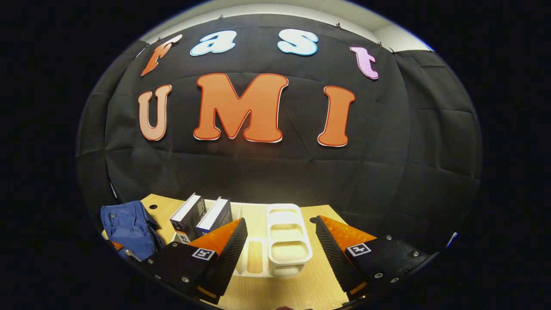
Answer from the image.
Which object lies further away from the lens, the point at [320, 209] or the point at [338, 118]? point at [320, 209]
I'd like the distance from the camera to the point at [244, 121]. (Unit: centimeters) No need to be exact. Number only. 47
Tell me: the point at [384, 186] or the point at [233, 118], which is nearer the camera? point at [233, 118]
